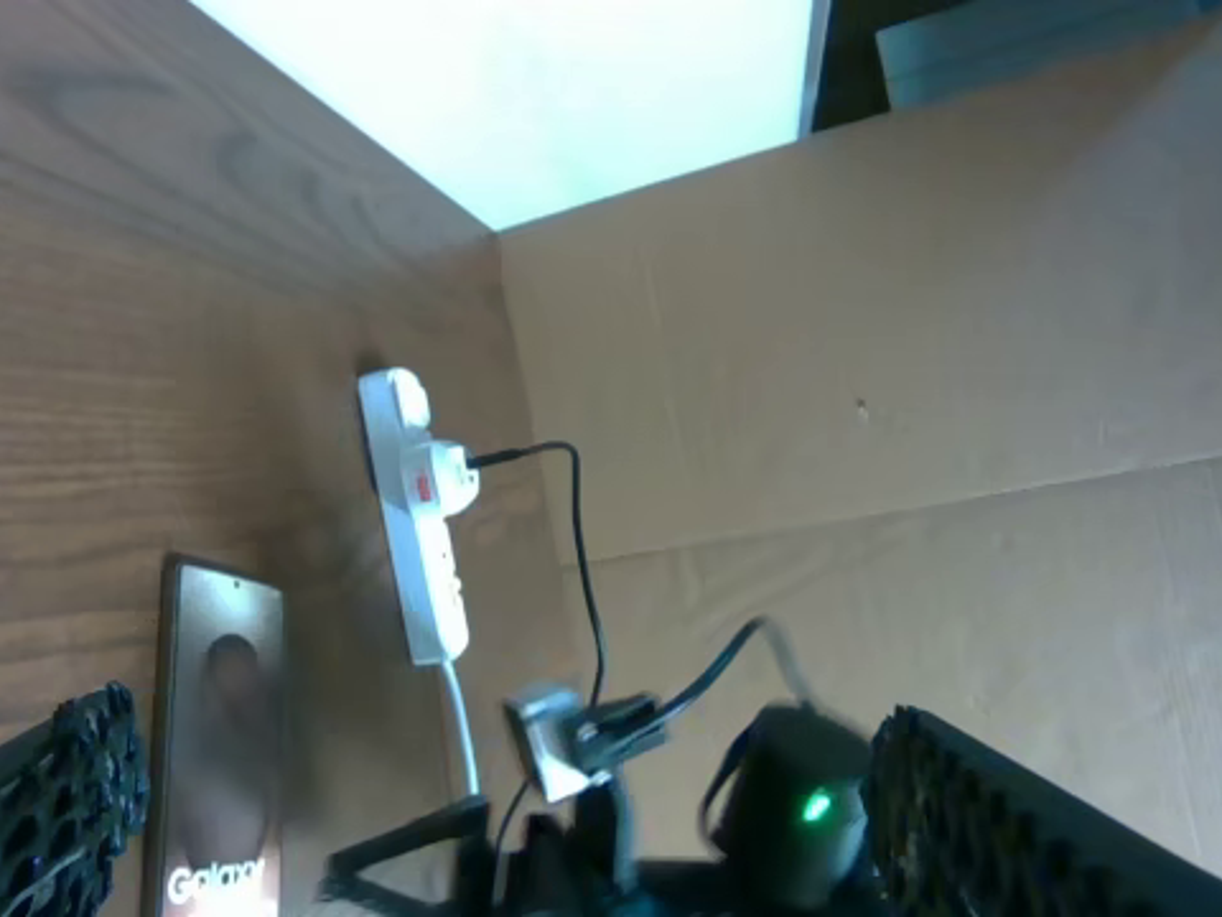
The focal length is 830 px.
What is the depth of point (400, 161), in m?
0.730
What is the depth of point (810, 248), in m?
0.874
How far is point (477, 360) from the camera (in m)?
0.828
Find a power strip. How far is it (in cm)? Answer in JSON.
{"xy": [426, 475], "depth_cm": 53.8}
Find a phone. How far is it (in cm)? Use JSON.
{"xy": [215, 803], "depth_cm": 34.9}
